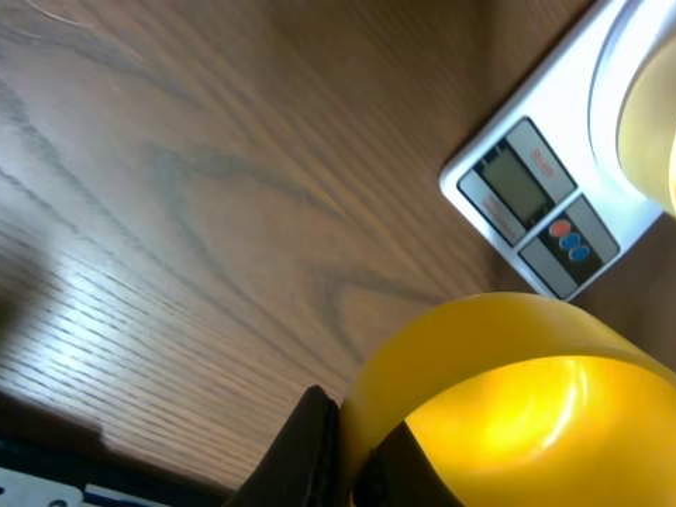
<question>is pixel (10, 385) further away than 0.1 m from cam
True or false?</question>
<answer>True</answer>
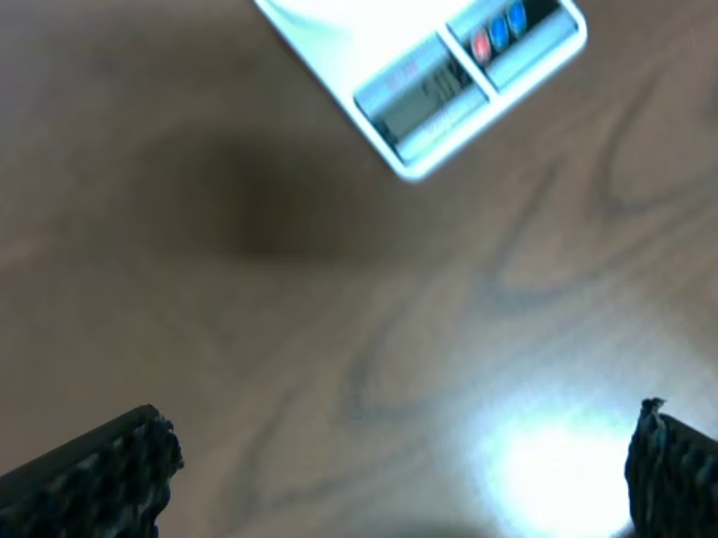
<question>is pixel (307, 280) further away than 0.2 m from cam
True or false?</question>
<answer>True</answer>
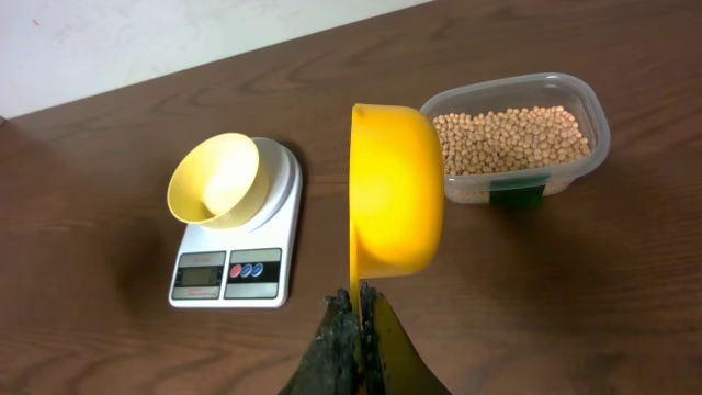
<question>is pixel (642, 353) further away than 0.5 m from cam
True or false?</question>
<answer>False</answer>
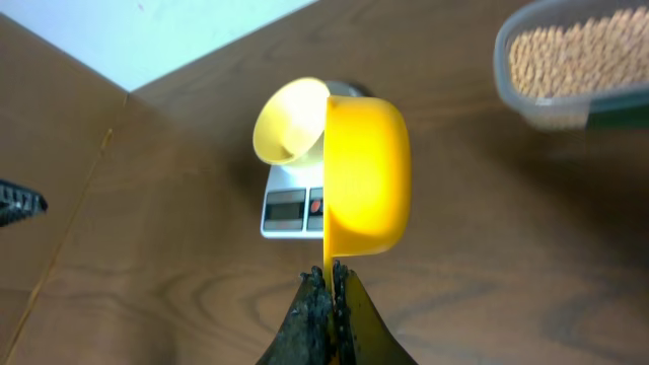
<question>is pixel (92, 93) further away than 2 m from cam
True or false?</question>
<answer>False</answer>
